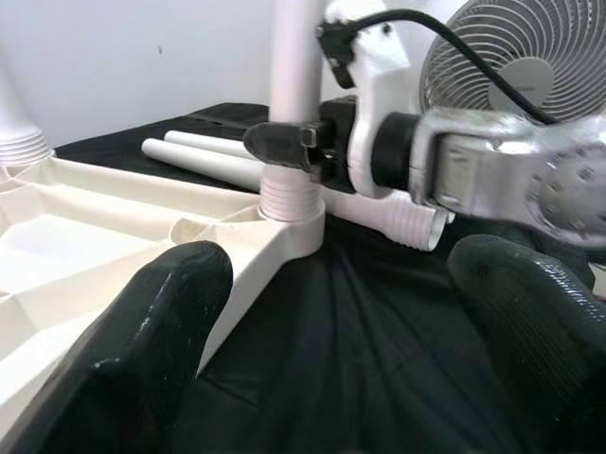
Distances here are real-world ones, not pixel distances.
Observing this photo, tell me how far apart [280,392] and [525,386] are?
6.49 inches

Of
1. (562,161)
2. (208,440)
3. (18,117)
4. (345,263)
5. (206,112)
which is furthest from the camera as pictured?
(206,112)

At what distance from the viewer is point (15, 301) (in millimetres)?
224

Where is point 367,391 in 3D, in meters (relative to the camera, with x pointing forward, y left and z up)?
(0.210, -0.033, -0.092)

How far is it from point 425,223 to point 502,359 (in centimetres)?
23.2

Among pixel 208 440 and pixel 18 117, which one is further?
pixel 18 117

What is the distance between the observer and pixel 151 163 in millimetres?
450

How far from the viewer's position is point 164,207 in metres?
0.338

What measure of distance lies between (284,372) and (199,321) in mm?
159

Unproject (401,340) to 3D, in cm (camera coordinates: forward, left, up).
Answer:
(23.9, -5.8, -7.2)

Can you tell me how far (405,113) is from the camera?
0.680 feet

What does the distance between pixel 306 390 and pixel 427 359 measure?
7.4 cm

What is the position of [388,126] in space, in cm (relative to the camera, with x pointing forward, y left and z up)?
(20.3, -4.3, 5.2)

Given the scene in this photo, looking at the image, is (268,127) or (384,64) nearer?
(384,64)

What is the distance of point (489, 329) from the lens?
0.082m

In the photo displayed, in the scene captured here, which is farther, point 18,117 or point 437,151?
point 18,117

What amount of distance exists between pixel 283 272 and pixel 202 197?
0.096 metres

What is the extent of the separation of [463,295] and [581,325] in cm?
3.1

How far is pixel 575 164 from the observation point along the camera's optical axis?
0.157 meters

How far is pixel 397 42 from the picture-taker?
204 millimetres

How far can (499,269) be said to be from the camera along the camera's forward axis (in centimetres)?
7.9

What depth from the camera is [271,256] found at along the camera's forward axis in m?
0.277

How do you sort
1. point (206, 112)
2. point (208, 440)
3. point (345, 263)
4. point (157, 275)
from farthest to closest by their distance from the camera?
point (206, 112) → point (345, 263) → point (208, 440) → point (157, 275)
